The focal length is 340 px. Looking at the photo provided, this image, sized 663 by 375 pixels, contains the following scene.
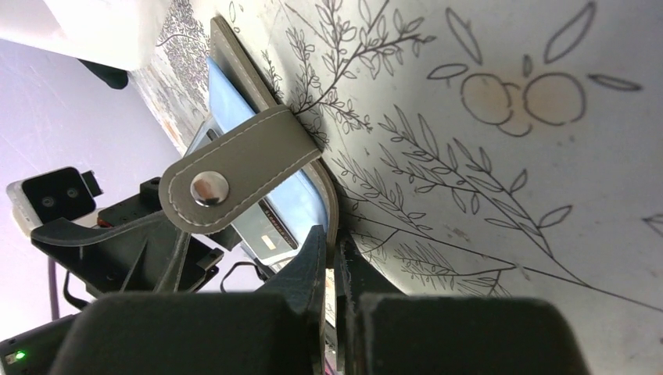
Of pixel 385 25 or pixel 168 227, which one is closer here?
pixel 385 25

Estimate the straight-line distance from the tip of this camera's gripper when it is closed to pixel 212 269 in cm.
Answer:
16.8

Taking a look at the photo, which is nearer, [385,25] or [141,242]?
[385,25]

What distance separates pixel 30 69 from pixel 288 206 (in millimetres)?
640

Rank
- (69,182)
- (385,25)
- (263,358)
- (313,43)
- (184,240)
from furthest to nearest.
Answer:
(69,182), (184,240), (313,43), (385,25), (263,358)

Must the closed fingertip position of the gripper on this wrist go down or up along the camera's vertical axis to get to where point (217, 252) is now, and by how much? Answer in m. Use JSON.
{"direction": "down", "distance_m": 0.034}

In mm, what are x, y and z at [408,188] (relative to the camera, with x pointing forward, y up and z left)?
(90, 1, -20)

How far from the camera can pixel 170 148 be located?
2.182 ft

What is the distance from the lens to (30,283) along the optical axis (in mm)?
591

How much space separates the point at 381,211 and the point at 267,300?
80 millimetres

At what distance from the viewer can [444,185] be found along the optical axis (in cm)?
7.7

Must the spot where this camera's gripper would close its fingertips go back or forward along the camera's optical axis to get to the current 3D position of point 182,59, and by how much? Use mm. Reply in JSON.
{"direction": "forward", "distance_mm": 51}

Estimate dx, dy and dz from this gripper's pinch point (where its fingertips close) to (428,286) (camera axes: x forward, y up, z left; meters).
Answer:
(-0.034, -0.014, -0.033)

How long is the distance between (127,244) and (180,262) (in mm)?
41

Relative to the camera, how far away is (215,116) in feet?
0.507

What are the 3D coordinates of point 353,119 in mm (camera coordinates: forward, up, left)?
(91, 19, -5)

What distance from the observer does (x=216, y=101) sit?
14.3 centimetres

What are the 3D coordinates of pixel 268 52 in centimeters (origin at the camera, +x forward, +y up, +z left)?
(10.8, 4.4, 2.1)

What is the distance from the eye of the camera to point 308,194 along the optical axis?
135 mm

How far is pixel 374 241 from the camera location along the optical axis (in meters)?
0.131

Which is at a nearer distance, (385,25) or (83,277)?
(385,25)

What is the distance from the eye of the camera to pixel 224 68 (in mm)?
132

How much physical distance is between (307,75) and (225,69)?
5.1 cm

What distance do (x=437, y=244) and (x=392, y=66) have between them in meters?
0.051

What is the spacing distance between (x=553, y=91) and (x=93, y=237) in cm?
25.1

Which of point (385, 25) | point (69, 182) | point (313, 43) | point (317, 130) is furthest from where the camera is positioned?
point (69, 182)

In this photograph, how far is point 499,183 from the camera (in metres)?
0.064
